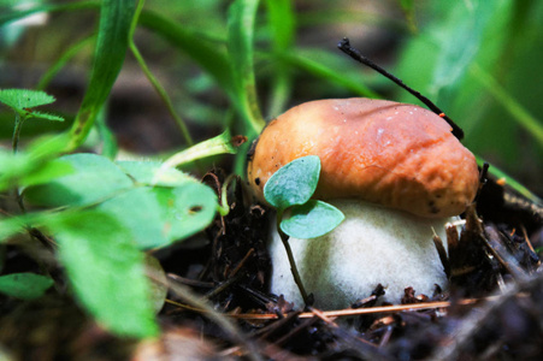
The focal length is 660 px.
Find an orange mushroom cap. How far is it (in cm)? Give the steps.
Location: (372, 155)
Opposite edges: (261, 134), (476, 175)
Apparent size = √((476 − 261)² + (175 − 134)²) = 219 px
Real size ≈ 5.4 cm
Distance from the camera = focal length × real size ÷ apparent size = 660 × 5.4 ÷ 219 = 16.3 cm
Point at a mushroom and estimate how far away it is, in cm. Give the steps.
Location: (372, 195)
Opposite edges: (363, 296), (372, 101)
Apparent size = √((372 − 363)² + (296 − 101)²) = 195 px
Real size ≈ 4.9 cm
Distance from the camera = focal length × real size ÷ apparent size = 660 × 4.9 ÷ 195 = 16.6 cm
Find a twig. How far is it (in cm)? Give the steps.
Location: (400, 83)
Opposite edges: (340, 41), (462, 131)
Apparent size = √((462 − 340)² + (131 − 41)²) = 152 px
Real size ≈ 3.8 cm
Distance from the camera = focal length × real size ÷ apparent size = 660 × 3.8 ÷ 152 = 16.5 cm
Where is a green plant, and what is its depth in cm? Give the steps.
Location: (300, 206)
Opposite edges: (296, 159), (308, 302)
Apparent size = √((308 − 296)² + (302 − 159)²) = 144 px
Real size ≈ 3.3 cm
Distance from the camera = focal length × real size ÷ apparent size = 660 × 3.3 ÷ 144 = 15.1 cm
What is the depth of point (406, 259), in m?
0.167
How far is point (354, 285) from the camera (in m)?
0.165
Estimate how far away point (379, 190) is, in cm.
16.3
